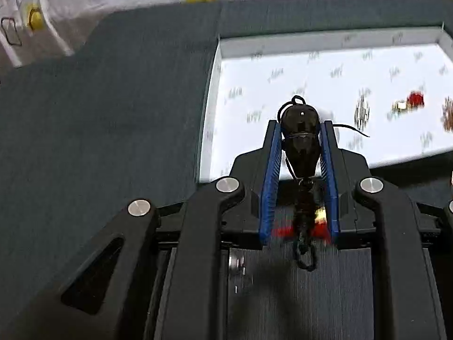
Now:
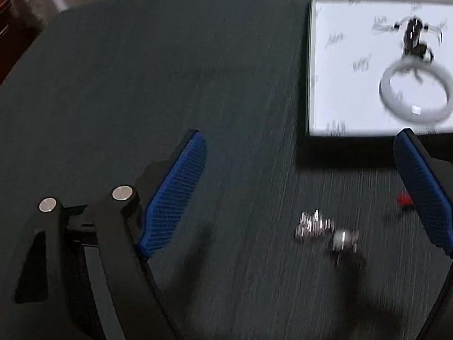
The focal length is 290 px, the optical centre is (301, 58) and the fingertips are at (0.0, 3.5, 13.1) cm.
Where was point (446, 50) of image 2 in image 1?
[337, 96]
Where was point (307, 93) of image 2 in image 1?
[201, 146]
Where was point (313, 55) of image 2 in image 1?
[212, 111]
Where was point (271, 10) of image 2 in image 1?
[187, 66]
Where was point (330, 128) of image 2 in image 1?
[221, 175]
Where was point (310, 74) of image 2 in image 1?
[205, 129]
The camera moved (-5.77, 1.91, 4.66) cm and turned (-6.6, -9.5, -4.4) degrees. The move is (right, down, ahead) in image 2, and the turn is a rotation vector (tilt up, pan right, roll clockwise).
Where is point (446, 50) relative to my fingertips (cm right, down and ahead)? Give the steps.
Match in image 1: (337, 96)
Lens distortion: too large to triangulate
Estimated depth ≈ 27.2 cm
Right of the camera ≈ 15.0 cm
Down from the camera ≈ -0.8 cm
From the fingertips = (right, down, depth) - fingertips = (15.0, -0.8, 27.2) - (0.0, 3.5, 13.1) = (15.0, -4.3, 14.1) cm
Between the fingers? no
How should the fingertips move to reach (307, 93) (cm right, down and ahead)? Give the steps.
Match in image 1: (201, 146)
Lens distortion: too large to triangulate
Estimated depth ≈ 20.6 cm
Right of the camera = (x - centre x) × depth / focal length = (307 - 301) × 20.6 / 290 = 0.4 cm
Down from the camera = (y - centre y) × depth / focal length = (93 - 58) × 20.6 / 290 = 2.5 cm
From the fingertips = (right, down, depth) - fingertips = (0.4, 2.5, 20.6) - (0.0, 3.5, 13.1) = (0.4, -1.0, 7.5) cm
Between the fingers? no
